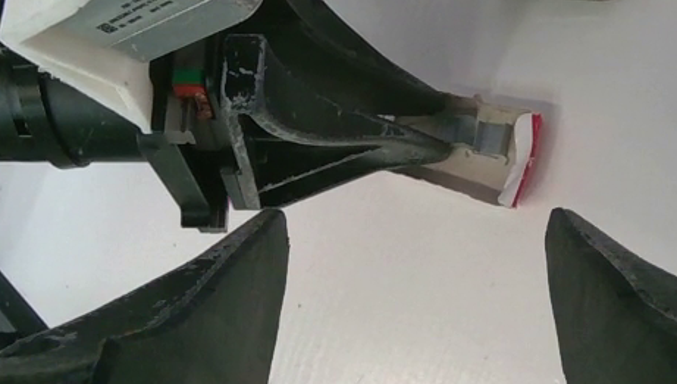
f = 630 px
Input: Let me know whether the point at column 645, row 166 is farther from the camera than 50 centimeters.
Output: No.
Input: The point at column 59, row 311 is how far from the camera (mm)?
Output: 452 millimeters.
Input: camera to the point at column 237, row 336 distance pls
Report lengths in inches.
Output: 4.4 inches.
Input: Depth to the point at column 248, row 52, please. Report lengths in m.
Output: 0.166 meters.
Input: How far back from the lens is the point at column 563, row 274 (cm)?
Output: 12.7 centimeters.
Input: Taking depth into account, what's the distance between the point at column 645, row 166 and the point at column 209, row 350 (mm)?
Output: 170 millimeters.
